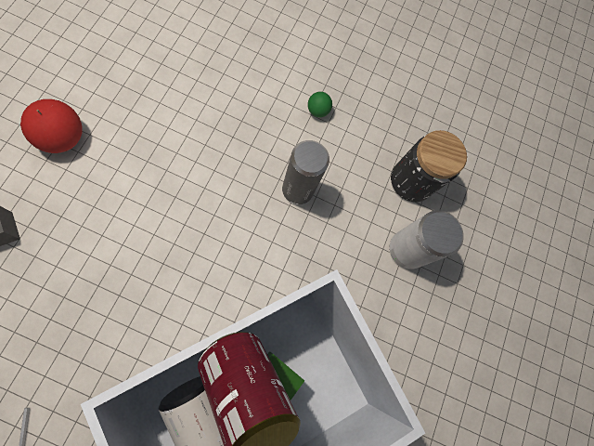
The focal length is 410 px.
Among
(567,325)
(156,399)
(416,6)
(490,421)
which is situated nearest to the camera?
(156,399)

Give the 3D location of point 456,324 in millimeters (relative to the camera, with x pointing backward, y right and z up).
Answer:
(-651, 255, -163)

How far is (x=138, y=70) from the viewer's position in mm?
694

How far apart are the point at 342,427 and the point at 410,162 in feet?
1.288

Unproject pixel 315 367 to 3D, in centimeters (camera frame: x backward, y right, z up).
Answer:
(-60.4, 2.7, -21.4)

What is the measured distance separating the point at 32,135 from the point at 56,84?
13.8 centimetres

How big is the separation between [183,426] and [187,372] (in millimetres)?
149

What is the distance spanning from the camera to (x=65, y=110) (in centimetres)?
59.4

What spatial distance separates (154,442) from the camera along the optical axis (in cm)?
53.4

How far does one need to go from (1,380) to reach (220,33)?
63.9 centimetres

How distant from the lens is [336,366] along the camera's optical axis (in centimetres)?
60.8

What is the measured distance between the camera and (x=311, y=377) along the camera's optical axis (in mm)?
599

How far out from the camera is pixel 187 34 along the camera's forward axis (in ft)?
2.375

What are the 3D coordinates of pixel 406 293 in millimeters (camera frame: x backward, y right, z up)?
(-654, 177, -113)

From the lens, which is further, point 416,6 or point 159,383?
point 416,6

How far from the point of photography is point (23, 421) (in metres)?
0.536

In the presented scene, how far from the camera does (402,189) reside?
2.193 ft

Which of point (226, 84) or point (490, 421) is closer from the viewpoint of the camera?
point (490, 421)

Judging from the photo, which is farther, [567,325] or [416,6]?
[416,6]

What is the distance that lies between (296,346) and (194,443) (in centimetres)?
21.2

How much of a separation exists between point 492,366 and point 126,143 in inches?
26.92

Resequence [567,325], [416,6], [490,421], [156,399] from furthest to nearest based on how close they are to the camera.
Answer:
1. [416,6]
2. [567,325]
3. [490,421]
4. [156,399]

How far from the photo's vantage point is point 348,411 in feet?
1.949
